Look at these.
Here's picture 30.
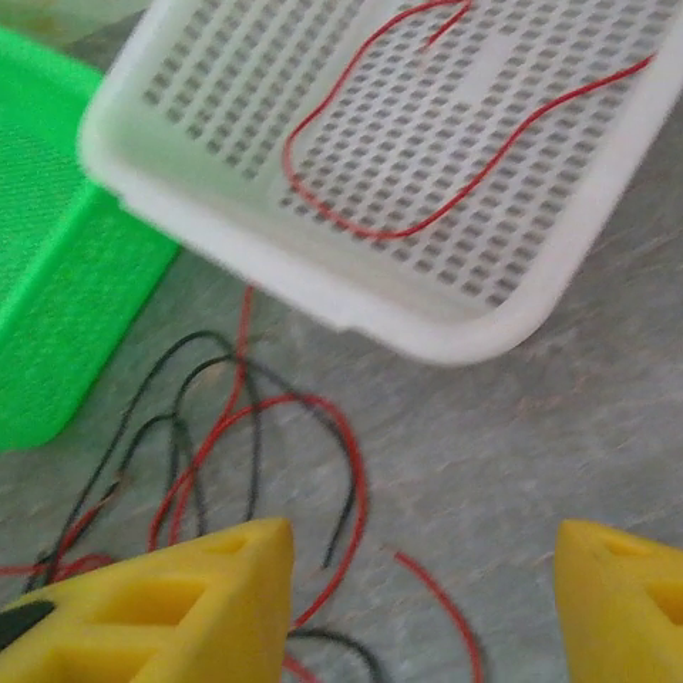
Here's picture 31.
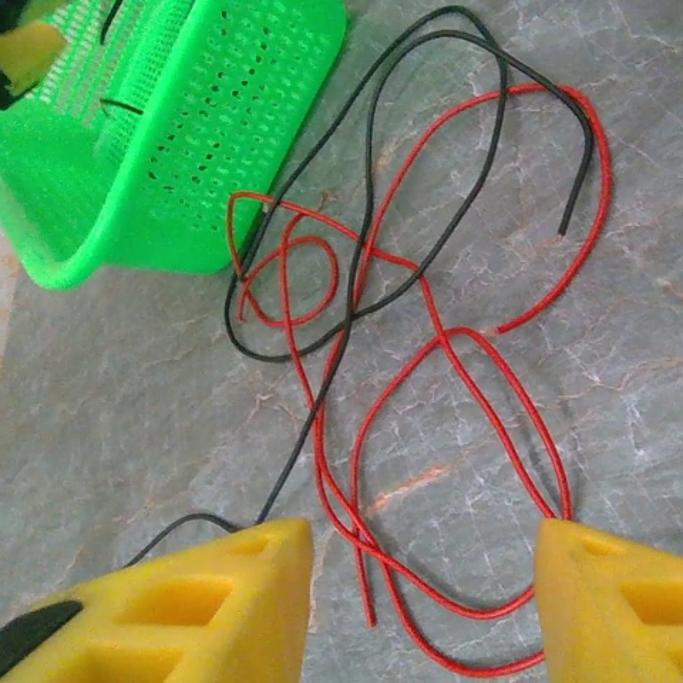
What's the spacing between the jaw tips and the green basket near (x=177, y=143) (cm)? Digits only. 26.3
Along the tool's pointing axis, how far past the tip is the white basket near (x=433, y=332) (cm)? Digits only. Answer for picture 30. 9.8
